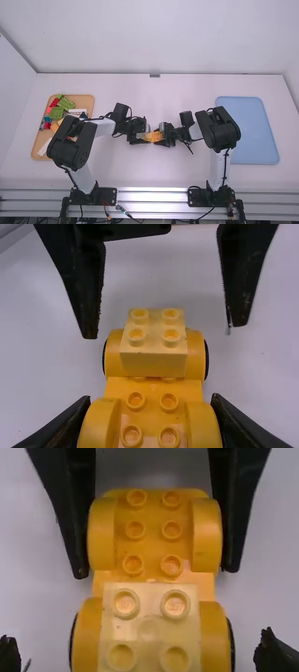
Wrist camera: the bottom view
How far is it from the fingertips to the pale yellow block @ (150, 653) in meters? 0.006 meters
